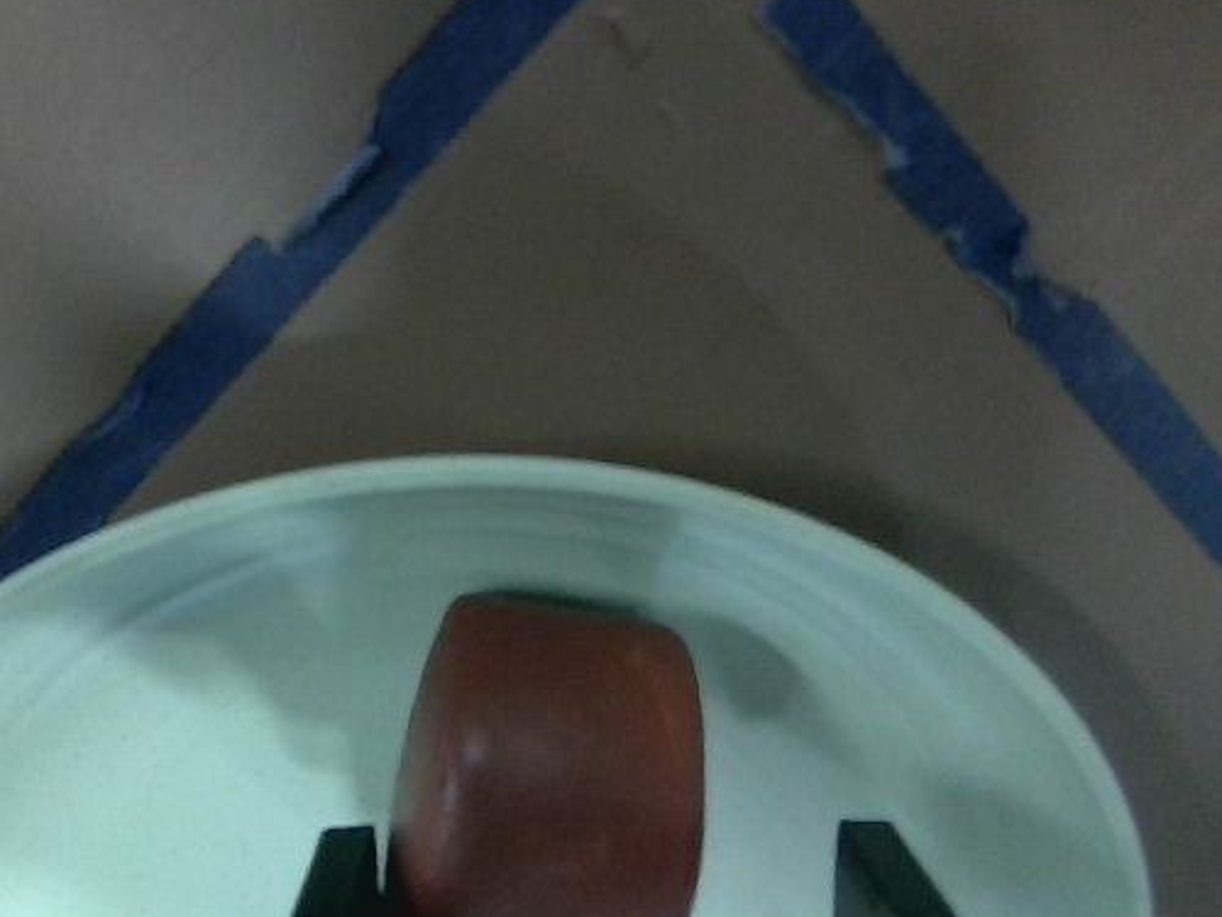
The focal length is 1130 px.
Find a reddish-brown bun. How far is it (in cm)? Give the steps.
Position in the image: (548, 842)
Edge pixels: (391, 819), (701, 838)
Span in pixels = sqrt((701 - 391)**2 + (838 - 819)**2) = 311 px
True span ~ 3.8 cm
Distance = focal length * true span / span in pixels = 1130 * 3.8 / 311 = 13.8 cm
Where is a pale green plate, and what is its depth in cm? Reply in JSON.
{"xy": [94, 793], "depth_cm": 16.5}
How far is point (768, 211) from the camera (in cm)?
14.3
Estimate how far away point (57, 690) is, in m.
0.15
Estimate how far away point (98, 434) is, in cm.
14.9
